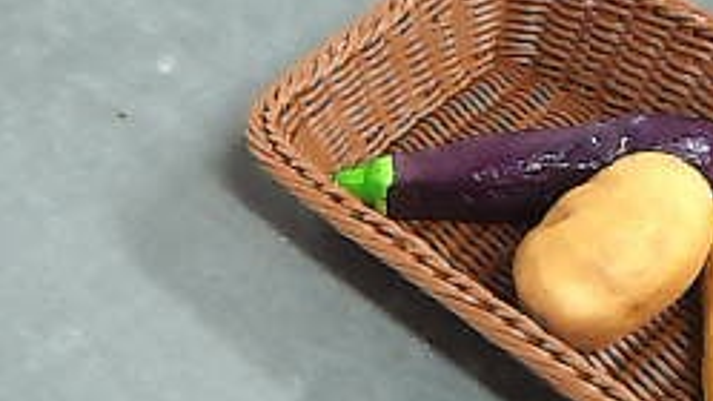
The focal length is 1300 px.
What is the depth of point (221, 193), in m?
0.626
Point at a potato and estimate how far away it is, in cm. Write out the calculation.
Position in the image: (614, 244)
Opposite edges: (543, 324), (697, 170)
Apparent size = √((697 − 543)² + (324 − 170)²) = 218 px
True size ≈ 8.6 cm
Depth = focal length × true size / apparent size = 1300 × 8.6 / 218 = 51.3 cm
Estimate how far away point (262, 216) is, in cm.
61.5
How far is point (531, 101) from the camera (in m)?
0.640
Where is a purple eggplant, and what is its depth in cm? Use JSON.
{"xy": [562, 164], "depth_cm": 55.0}
